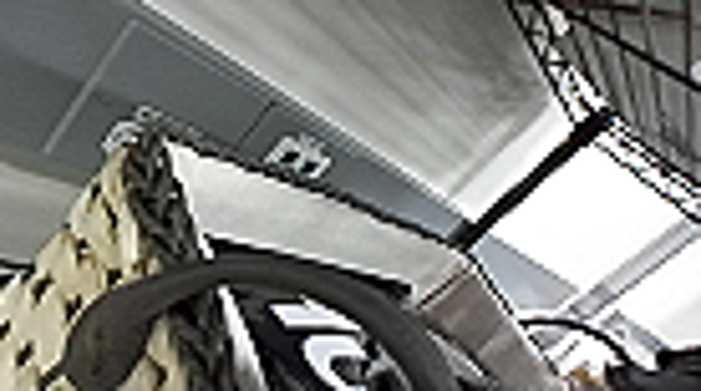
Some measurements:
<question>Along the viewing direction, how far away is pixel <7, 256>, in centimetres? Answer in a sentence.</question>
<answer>Pixel <7, 256> is at a depth of 39.1 centimetres.</answer>
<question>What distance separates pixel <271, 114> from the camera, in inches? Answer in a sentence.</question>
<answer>In camera coordinates, pixel <271, 114> has a depth of 15.3 inches.</answer>
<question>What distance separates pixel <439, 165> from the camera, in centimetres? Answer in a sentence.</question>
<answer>Along the camera's viewing axis, pixel <439, 165> is 65.3 centimetres out.</answer>
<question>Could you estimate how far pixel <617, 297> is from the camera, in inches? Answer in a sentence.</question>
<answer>Pixel <617, 297> has a depth from the camera of 77.7 inches.</answer>
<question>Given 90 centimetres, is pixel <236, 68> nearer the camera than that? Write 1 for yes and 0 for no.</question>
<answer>1</answer>
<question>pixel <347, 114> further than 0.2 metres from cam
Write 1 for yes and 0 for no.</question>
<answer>1</answer>
